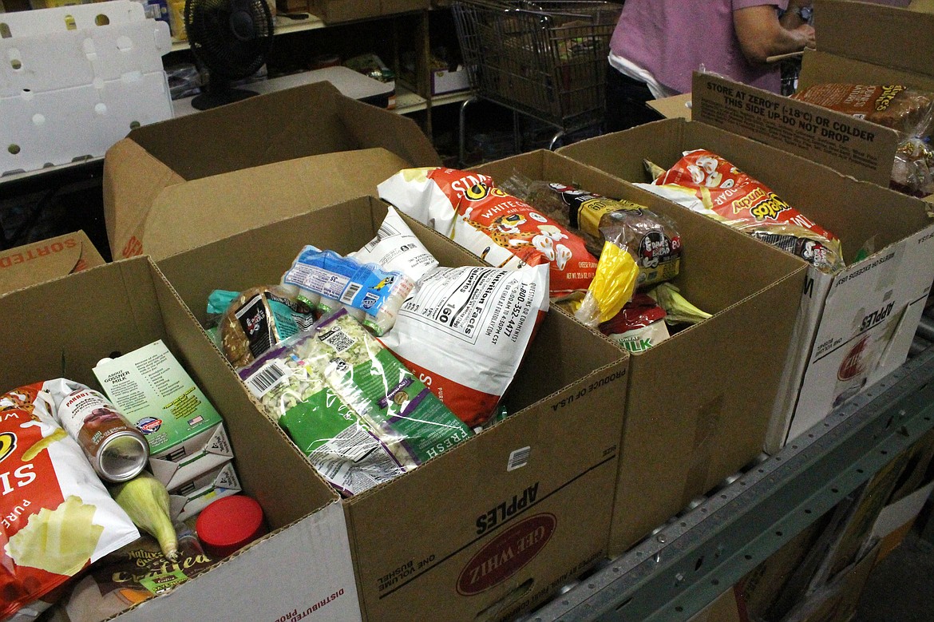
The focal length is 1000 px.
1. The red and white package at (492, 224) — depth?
4.4 ft
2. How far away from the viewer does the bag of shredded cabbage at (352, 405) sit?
3.5 ft
